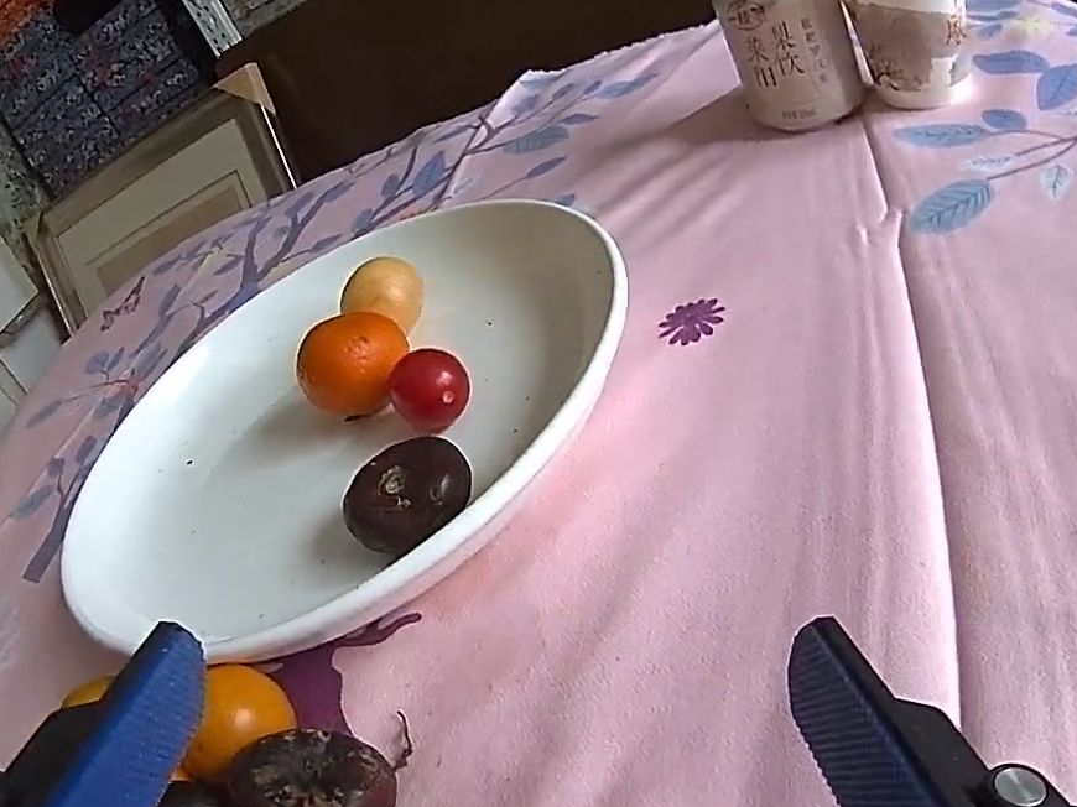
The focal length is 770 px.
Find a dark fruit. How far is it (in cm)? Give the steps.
Position in the image: (406, 491)
Edge pixels: (352, 535), (461, 451)
Apparent span = √((461 - 352)² + (535 - 451)²) = 138 px
Real span ≈ 4.2 cm
Distance = focal length × real span / apparent span = 770 × 4.2 / 138 = 23.4 cm
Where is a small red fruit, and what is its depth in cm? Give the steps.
Position in the image: (431, 386)
Edge pixels: (400, 359), (458, 417)
Apparent span = √((458 - 400)² + (417 - 359)²) = 82 px
Real span ≈ 2.9 cm
Distance = focal length × real span / apparent span = 770 × 2.9 / 82 = 27.2 cm
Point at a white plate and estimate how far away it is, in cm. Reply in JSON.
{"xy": [150, 566], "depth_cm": 28.5}
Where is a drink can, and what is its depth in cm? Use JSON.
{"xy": [784, 37], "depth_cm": 31.3}
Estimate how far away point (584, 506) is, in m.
0.229
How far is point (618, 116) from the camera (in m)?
0.449
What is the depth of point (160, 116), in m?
1.303
